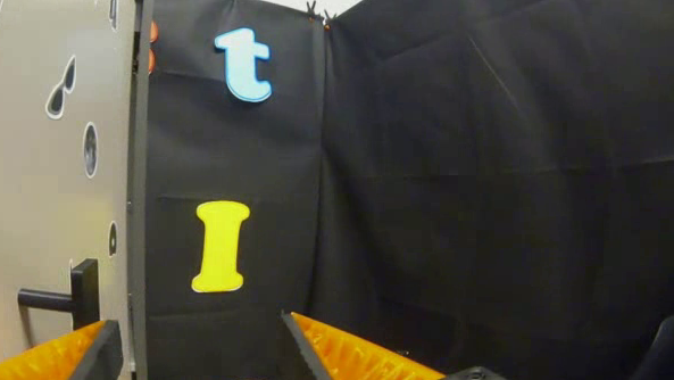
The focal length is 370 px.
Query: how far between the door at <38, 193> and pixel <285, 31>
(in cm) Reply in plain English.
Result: A straight line from the door at <38, 193> to pixel <285, 31> would be 118 cm long.
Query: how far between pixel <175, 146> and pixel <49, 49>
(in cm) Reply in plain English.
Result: A straight line from pixel <175, 146> to pixel <49, 49> would be 81 cm long.
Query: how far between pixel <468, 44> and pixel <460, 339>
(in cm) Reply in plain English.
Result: A straight line from pixel <468, 44> to pixel <460, 339> would be 74 cm long.
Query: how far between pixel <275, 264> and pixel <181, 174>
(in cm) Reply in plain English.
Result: A straight line from pixel <275, 264> to pixel <181, 174> would be 44 cm long.
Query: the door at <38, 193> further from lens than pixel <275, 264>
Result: nope
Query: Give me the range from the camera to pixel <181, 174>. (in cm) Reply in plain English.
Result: Pixel <181, 174> appears at a camera distance of 91 cm.
